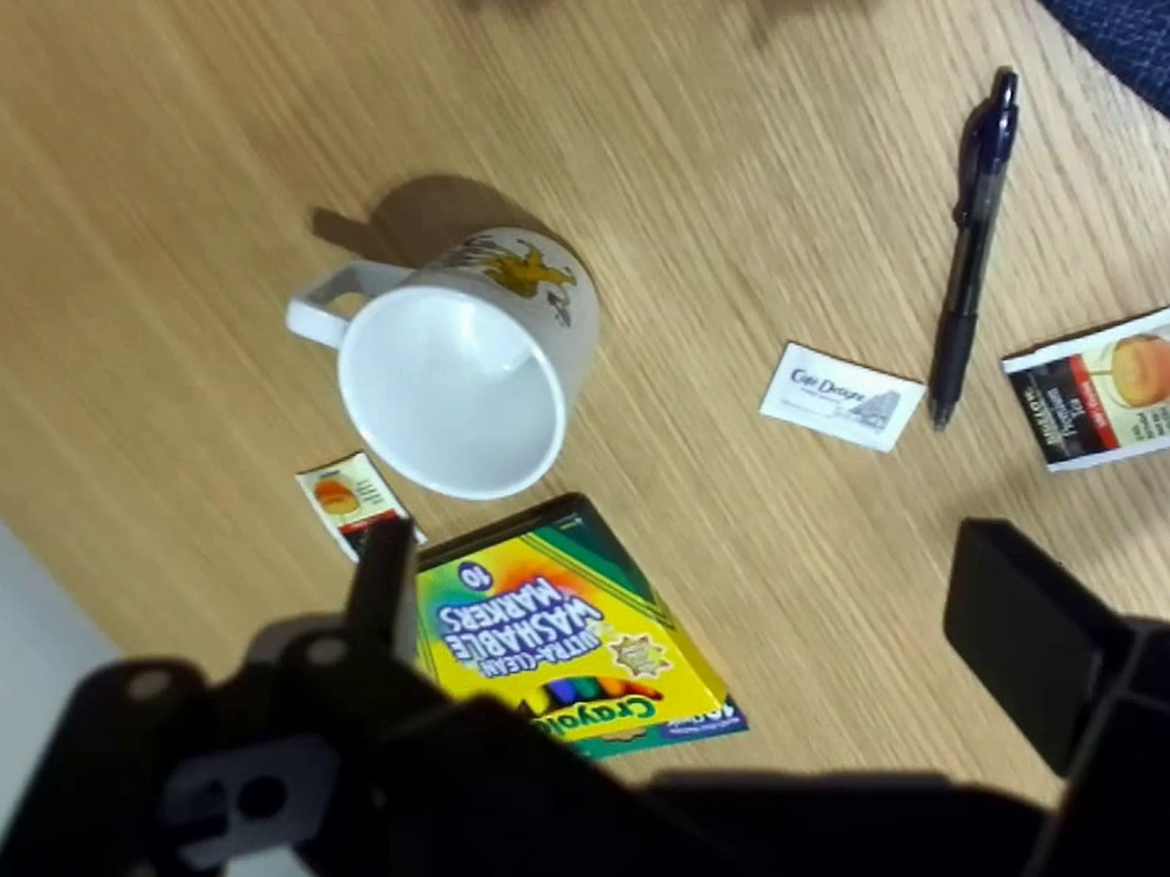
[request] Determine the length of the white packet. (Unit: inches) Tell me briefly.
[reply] The estimated length of the white packet is 2.3 inches.
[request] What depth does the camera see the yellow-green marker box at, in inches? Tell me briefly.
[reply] Along the camera's viewing axis, the yellow-green marker box is 21.1 inches out.
